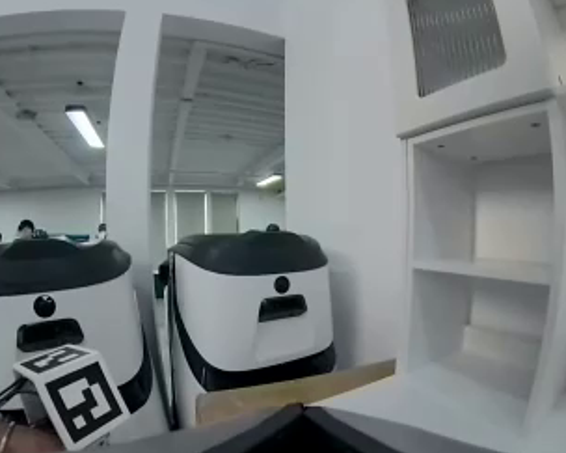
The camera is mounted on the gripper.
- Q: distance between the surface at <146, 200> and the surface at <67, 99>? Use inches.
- Straight line: 82.3 inches.
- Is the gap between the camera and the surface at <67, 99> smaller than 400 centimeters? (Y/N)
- Y
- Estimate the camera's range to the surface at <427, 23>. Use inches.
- It's roughly 17.4 inches from the lens.
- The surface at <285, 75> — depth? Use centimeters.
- The surface at <285, 75> sits about 162.9 centimeters away.
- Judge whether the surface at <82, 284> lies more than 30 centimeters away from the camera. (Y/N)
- Y
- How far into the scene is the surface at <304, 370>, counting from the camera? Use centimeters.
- It's 82.8 centimeters away.
